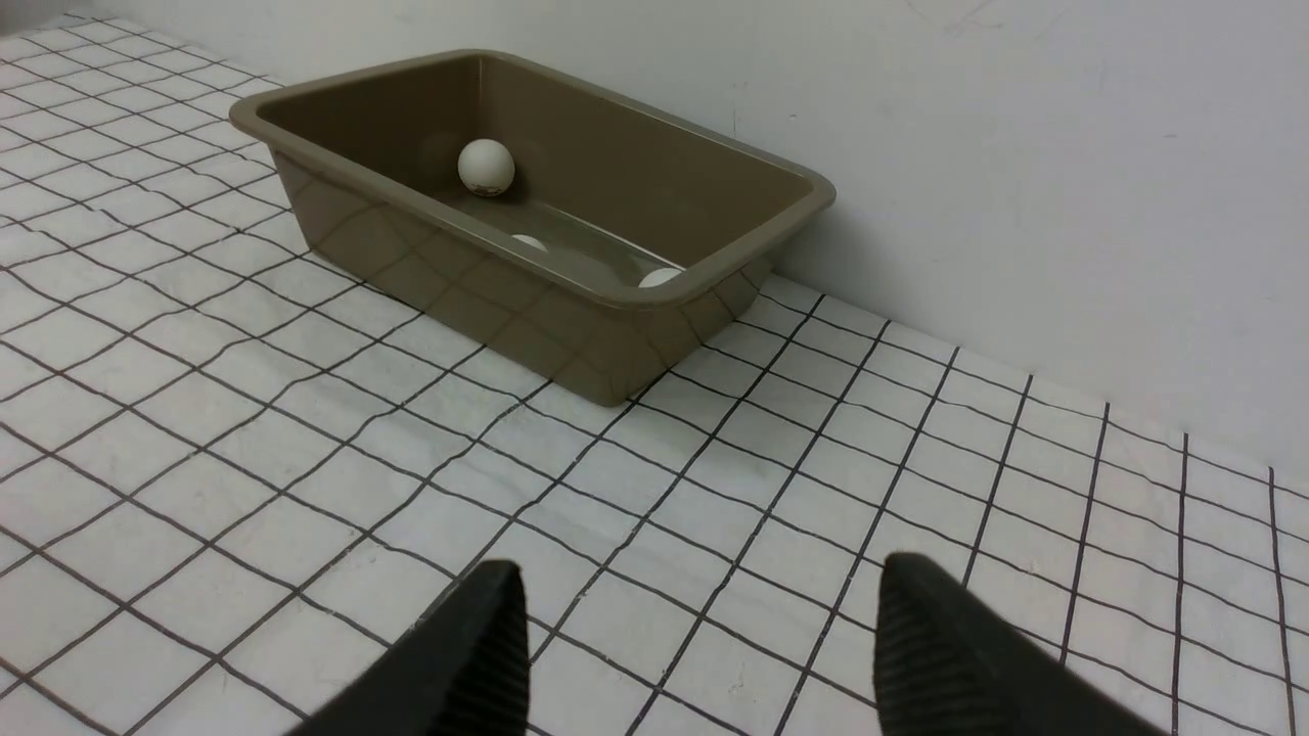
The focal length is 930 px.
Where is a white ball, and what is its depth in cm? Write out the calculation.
Location: (484, 156)
Edge pixels: (458, 167), (514, 167)
Size in the image = 514 − 458 = 56 px
Actual size ≈ 3.9 cm
Distance from the camera = focal length × actual size / size in the image = 930 × 3.9 / 56 = 64.8 cm
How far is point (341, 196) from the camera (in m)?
0.523
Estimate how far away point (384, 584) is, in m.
0.386
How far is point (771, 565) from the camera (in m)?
0.422
